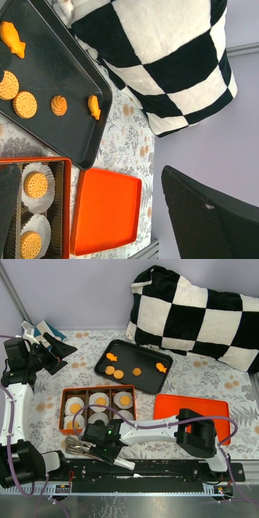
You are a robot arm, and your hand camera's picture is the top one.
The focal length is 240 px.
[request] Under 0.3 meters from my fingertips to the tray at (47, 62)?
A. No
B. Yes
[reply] A.
